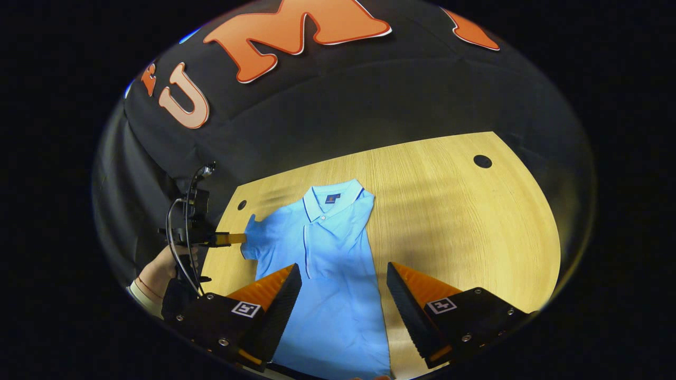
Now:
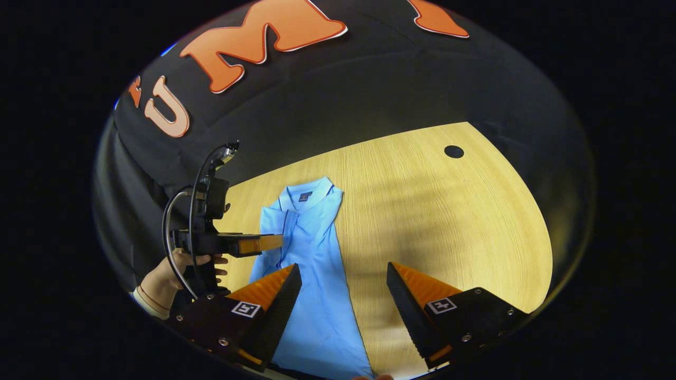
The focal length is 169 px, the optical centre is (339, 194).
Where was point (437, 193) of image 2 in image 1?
[468, 202]
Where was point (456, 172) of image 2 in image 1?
[485, 182]
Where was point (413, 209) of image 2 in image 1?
[445, 217]
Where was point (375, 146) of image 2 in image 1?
[405, 151]
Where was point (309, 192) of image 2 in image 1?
[337, 194]
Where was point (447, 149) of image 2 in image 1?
[475, 158]
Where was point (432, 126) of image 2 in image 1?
[459, 133]
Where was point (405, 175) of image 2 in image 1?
[437, 182]
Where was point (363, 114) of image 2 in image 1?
[396, 117]
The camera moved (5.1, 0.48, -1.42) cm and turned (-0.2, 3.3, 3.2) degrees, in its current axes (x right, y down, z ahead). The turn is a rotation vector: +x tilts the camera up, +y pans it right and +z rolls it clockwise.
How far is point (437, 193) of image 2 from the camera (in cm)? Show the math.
Match in image 1: (468, 202)
Lens distortion: too large to triangulate
Depth ≈ 31.2 cm
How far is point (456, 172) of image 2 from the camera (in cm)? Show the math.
Match in image 1: (485, 182)
Lens distortion: too large to triangulate
Depth ≈ 32.4 cm
